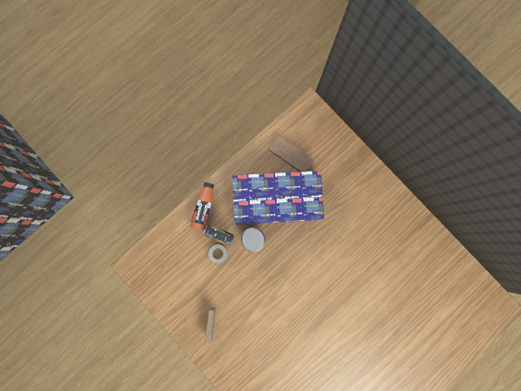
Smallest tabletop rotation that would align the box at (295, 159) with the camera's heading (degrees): 55
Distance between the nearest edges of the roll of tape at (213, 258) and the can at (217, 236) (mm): 8
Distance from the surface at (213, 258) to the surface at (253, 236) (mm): 169
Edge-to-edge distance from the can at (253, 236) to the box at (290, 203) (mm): 15
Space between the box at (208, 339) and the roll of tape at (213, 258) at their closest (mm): 128
